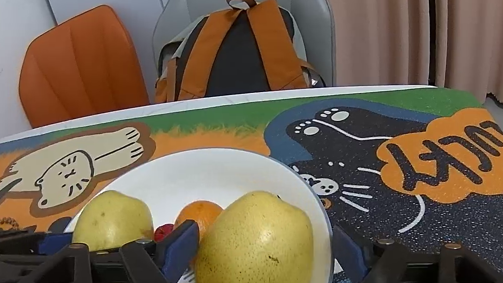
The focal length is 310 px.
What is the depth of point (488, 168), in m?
0.225
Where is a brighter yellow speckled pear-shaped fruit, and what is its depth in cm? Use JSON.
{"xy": [254, 265], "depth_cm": 11.9}
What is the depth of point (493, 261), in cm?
16.2
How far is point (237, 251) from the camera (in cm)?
12.3
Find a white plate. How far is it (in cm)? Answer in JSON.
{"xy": [217, 174], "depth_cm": 24.6}
